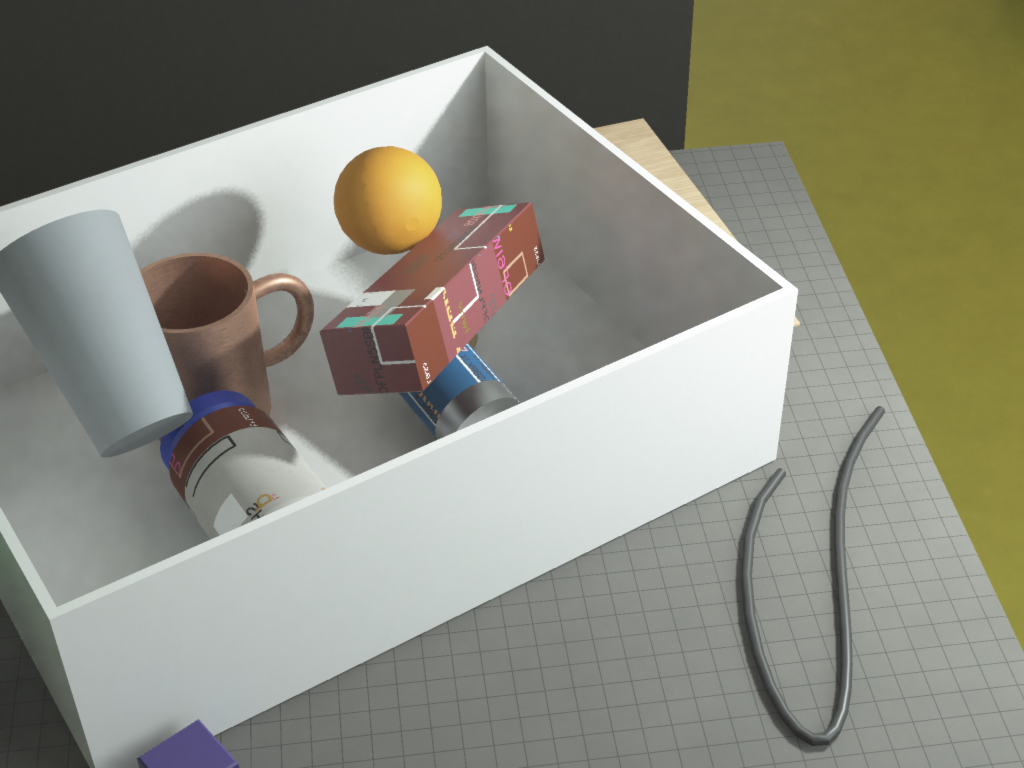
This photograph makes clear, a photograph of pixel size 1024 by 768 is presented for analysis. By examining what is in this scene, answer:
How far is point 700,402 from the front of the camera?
833 millimetres

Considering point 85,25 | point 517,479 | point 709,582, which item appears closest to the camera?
point 517,479

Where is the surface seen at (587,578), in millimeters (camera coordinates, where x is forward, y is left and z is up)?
(841, -39, -101)

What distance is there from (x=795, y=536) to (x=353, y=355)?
0.255 m

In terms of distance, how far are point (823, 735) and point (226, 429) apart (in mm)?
334

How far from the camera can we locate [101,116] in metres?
1.440

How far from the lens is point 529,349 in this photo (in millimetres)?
974

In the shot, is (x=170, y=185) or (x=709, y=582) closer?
(x=709, y=582)

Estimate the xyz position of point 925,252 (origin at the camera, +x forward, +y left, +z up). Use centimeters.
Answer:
(255.0, -65.3, 20.8)

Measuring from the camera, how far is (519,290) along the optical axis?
1018mm

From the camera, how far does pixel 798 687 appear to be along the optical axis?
78.6 cm

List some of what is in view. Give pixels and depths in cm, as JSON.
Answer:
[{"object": "cup", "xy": [95, 329], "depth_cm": 80.1}]

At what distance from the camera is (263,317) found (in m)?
1.001

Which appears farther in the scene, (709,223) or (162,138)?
(162,138)

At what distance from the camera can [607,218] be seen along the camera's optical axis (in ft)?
3.137

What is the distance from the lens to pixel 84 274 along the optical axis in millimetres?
803

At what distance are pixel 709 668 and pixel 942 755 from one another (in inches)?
4.59

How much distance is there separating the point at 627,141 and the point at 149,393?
0.470m
